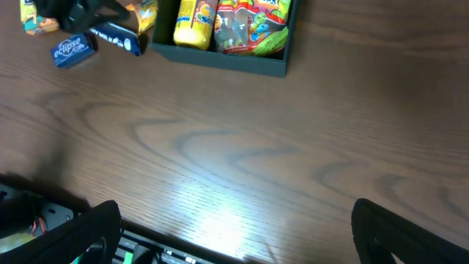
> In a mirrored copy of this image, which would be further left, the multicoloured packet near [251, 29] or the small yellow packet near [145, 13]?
The multicoloured packet
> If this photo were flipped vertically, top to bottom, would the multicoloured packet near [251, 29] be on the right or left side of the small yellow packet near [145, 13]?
Right
